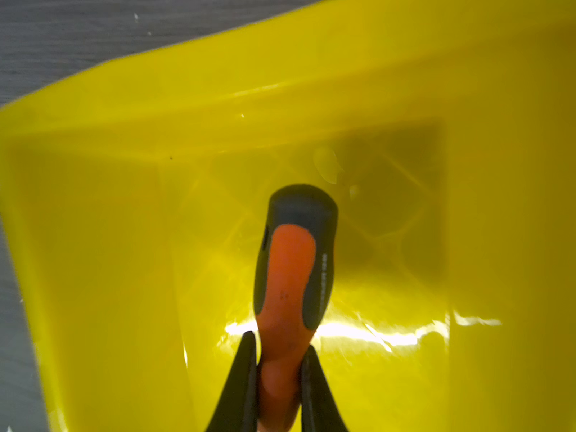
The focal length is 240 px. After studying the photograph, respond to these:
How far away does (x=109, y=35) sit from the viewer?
0.148 metres

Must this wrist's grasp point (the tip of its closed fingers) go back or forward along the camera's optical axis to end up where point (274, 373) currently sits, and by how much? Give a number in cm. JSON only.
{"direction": "back", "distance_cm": 2.2}

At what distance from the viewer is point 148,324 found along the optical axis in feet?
0.451

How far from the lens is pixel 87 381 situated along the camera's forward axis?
0.107 meters

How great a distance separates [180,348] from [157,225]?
78mm

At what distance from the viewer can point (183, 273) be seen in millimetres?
155

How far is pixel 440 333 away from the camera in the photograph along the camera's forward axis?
12.2cm

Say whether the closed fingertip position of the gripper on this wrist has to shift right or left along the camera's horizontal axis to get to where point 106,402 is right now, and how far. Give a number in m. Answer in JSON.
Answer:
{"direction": "left", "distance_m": 0.085}

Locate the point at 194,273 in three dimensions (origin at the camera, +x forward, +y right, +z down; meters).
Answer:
(0.153, -0.058, 0.033)

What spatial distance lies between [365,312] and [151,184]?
139mm

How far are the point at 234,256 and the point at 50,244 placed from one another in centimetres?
7.9

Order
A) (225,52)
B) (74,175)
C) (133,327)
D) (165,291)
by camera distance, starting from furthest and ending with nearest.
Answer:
(165,291) > (133,327) > (74,175) > (225,52)

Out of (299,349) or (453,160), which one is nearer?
(299,349)

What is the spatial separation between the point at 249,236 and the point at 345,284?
6.0 centimetres

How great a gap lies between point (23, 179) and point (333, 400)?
0.408ft

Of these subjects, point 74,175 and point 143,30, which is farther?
point 143,30

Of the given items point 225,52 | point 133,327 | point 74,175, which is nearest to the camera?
point 225,52

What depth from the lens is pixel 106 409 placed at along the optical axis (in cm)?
11.4

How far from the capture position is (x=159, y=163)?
14.6cm

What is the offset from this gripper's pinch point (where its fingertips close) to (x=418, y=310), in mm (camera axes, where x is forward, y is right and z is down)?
(28, 66, -5)

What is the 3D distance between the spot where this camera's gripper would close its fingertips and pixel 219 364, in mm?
89

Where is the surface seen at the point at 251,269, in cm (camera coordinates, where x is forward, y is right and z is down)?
(14.3, -2.2, 2.9)

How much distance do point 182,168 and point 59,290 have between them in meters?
0.076

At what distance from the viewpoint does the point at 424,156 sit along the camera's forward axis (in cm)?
11.1

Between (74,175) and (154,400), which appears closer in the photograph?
(74,175)

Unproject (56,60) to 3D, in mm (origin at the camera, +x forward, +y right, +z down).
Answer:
(161, -151, -96)

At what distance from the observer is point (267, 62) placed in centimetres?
6.3
